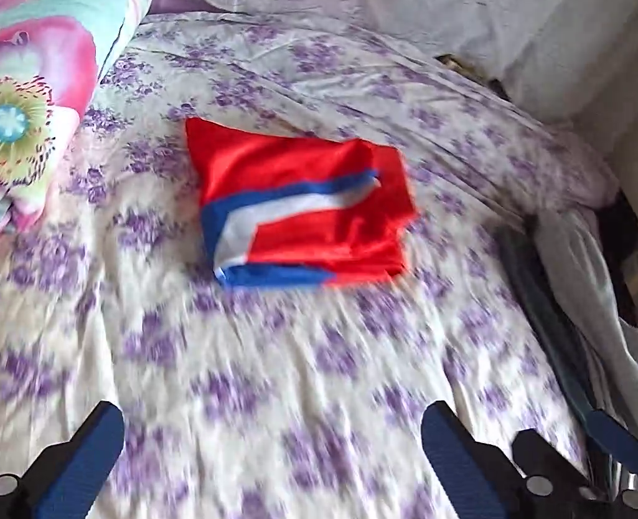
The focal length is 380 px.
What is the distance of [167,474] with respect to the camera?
0.22 m

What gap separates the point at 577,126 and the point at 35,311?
979mm

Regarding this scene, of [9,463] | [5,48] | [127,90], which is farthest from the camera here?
[127,90]

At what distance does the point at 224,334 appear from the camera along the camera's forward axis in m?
0.30

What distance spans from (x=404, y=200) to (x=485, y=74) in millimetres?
391

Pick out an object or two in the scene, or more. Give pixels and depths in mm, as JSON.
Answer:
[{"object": "pants", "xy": [300, 208], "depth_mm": 358}, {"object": "bedspread", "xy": [250, 404], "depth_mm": 276}]

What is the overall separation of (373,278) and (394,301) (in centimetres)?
3.2

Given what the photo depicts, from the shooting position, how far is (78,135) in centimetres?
32.0

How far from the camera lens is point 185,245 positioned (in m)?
0.32

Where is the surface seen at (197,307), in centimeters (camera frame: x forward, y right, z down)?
(29.8, -9.8, 3.8)

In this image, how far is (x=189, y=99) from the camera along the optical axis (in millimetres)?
425

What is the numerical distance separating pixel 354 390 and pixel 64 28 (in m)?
0.43

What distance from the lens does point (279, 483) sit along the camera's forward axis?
253 mm

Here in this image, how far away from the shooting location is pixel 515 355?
1.473 ft

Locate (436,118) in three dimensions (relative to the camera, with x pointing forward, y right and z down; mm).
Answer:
(539, 182, -215)

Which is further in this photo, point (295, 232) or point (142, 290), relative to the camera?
point (295, 232)

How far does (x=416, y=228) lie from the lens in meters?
0.48

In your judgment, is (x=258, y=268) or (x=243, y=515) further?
(x=258, y=268)
